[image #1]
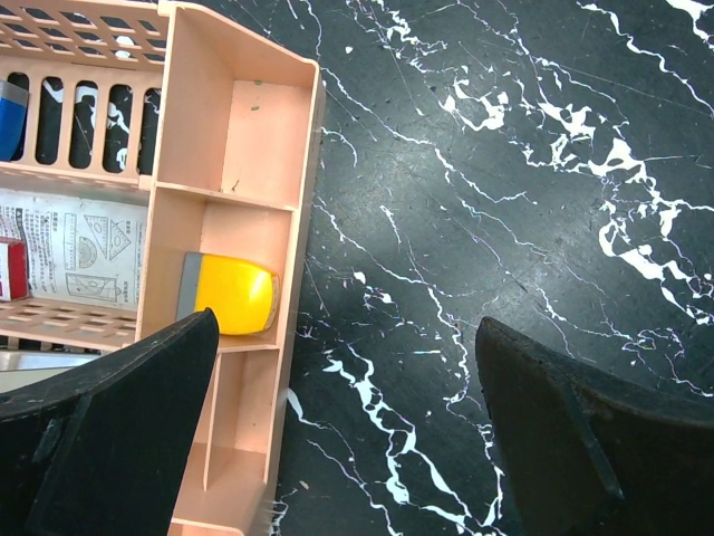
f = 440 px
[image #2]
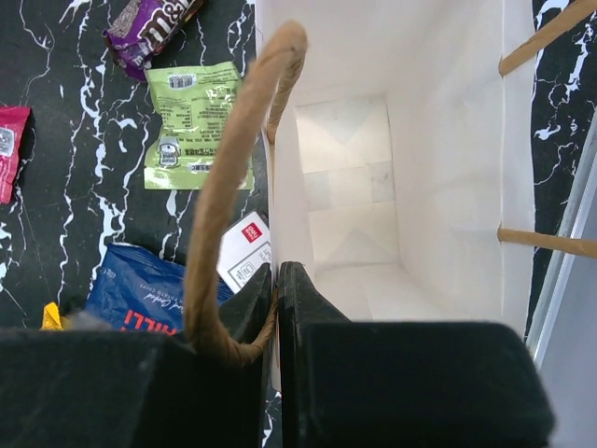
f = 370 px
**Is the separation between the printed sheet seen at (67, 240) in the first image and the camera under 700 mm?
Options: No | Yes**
Yes

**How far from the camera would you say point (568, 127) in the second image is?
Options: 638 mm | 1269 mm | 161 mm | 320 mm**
320 mm

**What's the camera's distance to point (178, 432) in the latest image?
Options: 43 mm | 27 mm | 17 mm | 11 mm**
43 mm

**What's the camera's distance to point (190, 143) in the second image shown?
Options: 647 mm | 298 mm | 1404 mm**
298 mm

